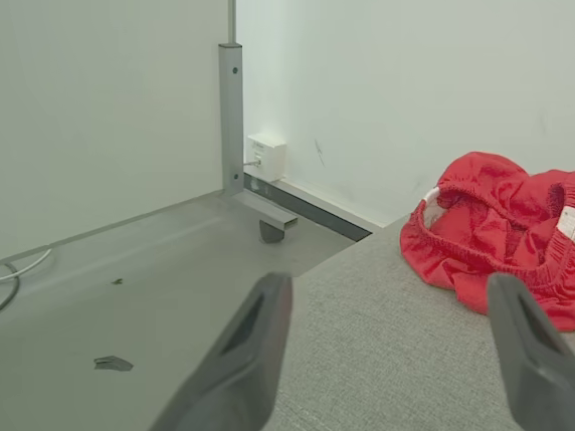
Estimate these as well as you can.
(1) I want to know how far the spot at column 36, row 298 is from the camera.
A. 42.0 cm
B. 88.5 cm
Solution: B. 88.5 cm
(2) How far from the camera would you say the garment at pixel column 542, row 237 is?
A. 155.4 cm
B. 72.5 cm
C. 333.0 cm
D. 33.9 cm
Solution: D. 33.9 cm
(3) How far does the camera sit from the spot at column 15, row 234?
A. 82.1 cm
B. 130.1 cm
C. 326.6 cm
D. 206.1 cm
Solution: A. 82.1 cm
